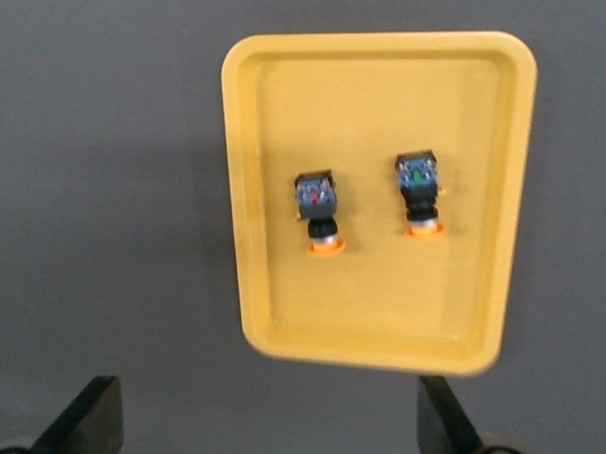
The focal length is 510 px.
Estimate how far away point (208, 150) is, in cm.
52.0
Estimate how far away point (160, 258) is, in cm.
57.8
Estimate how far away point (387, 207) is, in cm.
50.1
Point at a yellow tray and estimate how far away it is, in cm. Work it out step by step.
Location: (340, 101)
Edge pixels: (232, 202), (518, 202)
Apparent size = 518 - 232 = 286 px
Physical size ≈ 26.4 cm
Distance = focal length × physical size / apparent size = 510 × 26.4 / 286 = 47.1 cm
